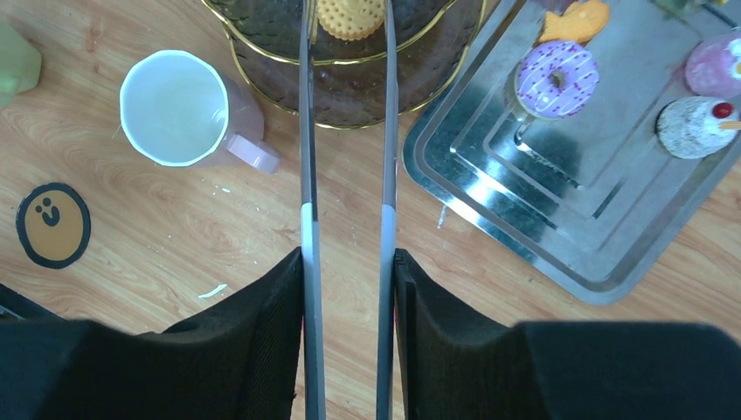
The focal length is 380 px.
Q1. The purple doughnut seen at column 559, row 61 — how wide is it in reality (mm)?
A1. around 69 mm

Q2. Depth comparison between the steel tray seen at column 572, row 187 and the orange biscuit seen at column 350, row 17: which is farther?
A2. the steel tray

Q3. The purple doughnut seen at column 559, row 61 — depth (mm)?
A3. around 324 mm

